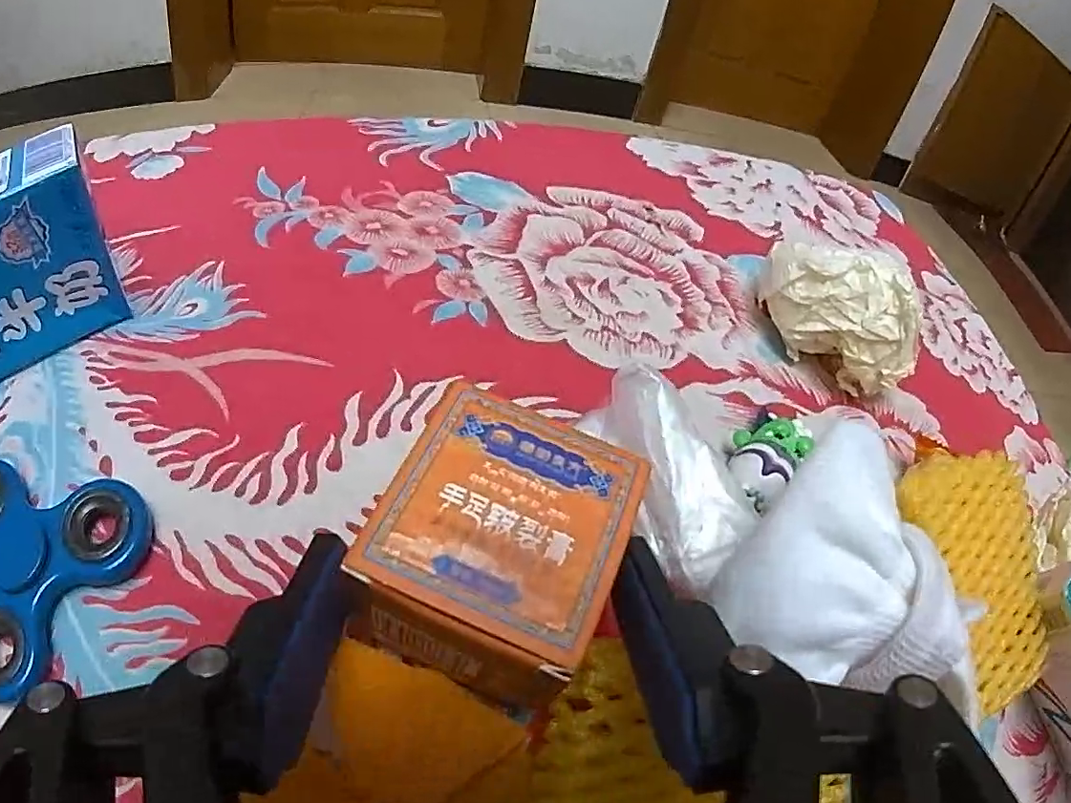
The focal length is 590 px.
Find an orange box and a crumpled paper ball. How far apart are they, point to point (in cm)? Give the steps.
Orange box: at (494, 528), depth ≈ 10.2 cm
Crumpled paper ball: at (844, 314), depth ≈ 17.9 cm
Difference in the image plane ≈ 13.5 cm
Depth difference = 17.9 - 10.2 = 7.7 cm
Distance = sqrt(difference in the image plane^2 + depth difference^2) = sqrt(13.5^2 + 7.7^2) = 15.5 cm
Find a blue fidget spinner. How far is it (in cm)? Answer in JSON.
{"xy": [40, 576], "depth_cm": 11.2}
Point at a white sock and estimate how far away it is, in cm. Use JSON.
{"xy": [827, 576], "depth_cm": 8.1}
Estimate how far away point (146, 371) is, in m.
0.164
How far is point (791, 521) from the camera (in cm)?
8.8
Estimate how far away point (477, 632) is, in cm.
9.1
